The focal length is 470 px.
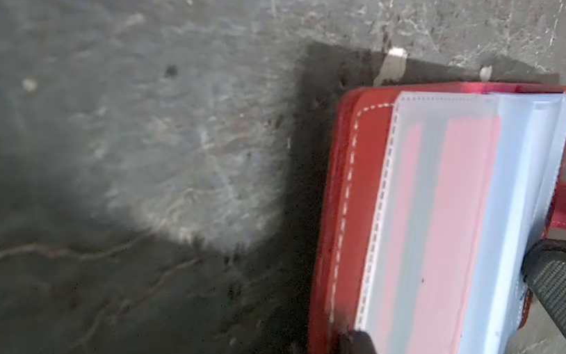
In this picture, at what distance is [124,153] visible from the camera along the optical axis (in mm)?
69

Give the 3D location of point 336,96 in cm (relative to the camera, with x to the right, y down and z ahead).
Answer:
(1.1, -1.6, 9.5)

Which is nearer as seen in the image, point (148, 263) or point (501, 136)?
point (148, 263)

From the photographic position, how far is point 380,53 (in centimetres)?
10.1

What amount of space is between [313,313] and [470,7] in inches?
3.46

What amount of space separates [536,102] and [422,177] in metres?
0.072

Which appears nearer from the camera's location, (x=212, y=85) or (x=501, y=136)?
(x=212, y=85)

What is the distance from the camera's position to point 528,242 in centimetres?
17.9

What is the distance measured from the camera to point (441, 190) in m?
0.117

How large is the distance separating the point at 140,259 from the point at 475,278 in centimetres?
11.4

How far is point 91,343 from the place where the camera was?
7.4 cm

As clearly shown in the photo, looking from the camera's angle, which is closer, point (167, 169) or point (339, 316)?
point (167, 169)

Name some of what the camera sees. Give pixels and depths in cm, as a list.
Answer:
- credit card (447, 228): 12.6 cm

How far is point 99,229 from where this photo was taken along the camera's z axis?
0.228ft

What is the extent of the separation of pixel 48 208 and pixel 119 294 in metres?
0.017

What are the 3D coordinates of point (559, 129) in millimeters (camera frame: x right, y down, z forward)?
(110, -18, 175)

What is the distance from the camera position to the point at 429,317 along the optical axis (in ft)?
0.431

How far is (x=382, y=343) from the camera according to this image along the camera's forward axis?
0.371 feet
